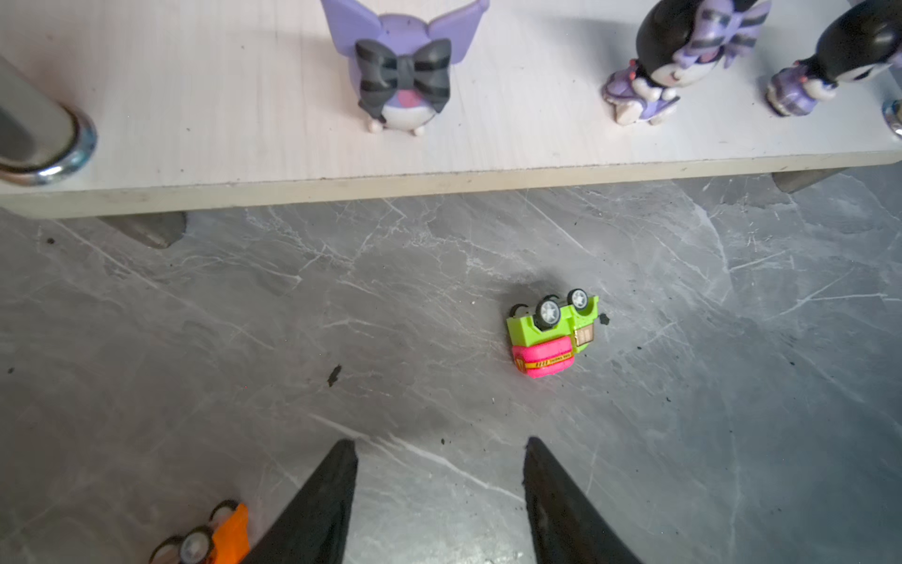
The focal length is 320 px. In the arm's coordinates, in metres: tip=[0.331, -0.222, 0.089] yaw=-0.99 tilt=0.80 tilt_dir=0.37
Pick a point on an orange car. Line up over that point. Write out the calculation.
Orange car: pixel (215, 537)
Going straight down, the gripper lands at: (407, 427)
Gap right in the image ≈ -0.074 m
Gap up in the image ≈ -0.030 m
Image right, in the arm's axes = (cos(yaw), sin(yaw)) = (cos(-0.99), sin(-0.99)) = (0.549, -0.836)
Image up, in the arm's axes = (-sin(yaw), cos(yaw)) = (0.836, 0.549)
Move = gap right * image right + gap up * image up = -0.074 * (0.549, -0.836) + (-0.030) * (0.836, 0.549) = (-0.066, 0.045) m
Goal = tip + move = (0.331, -0.222) + (-0.066, 0.045) = (0.265, -0.177) m
Length of the move = sqrt((-0.066)^2 + 0.045^2) = 0.080 m
Already lined up (within 0.02 m)? 0.080 >= 0.02, so no
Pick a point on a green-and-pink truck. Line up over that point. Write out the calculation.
Green-and-pink truck: pixel (551, 332)
Going straight down, the gripper lands at: (407, 427)
Gap right in the image ≈ 0.073 m
Gap up in the image ≈ 0.044 m
Image right, in the arm's axes = (cos(yaw), sin(yaw)) = (cos(-0.99), sin(-0.99)) = (0.549, -0.836)
Image up, in the arm's axes = (-sin(yaw), cos(yaw)) = (0.836, 0.549)
Move = gap right * image right + gap up * image up = 0.073 * (0.549, -0.836) + 0.044 * (0.836, 0.549) = (0.077, -0.037) m
Goal = tip + move = (0.331, -0.222) + (0.077, -0.037) = (0.408, -0.259) m
Length of the move = sqrt(0.077^2 + (-0.037)^2) = 0.085 m
Already lined up (within 0.02 m)? 0.085 >= 0.02, so no
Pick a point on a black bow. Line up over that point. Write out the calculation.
Black bow: pixel (403, 73)
Going straight down, the gripper lands at: (407, 427)
Gap right in the image ≈ -0.016 m
Gap up in the image ≈ 0.105 m
Image right, in the arm's axes = (cos(yaw), sin(yaw)) = (cos(-0.99), sin(-0.99)) = (0.549, -0.836)
Image up, in the arm's axes = (-sin(yaw), cos(yaw)) = (0.836, 0.549)
Move = gap right * image right + gap up * image up = -0.016 * (0.549, -0.836) + 0.105 * (0.836, 0.549) = (0.079, 0.071) m
Goal = tip + move = (0.331, -0.222) + (0.079, 0.071) = (0.410, -0.151) m
Length of the move = sqrt(0.079^2 + 0.071^2) = 0.106 m
Already lined up (within 0.02 m)? 0.106 >= 0.02, so no
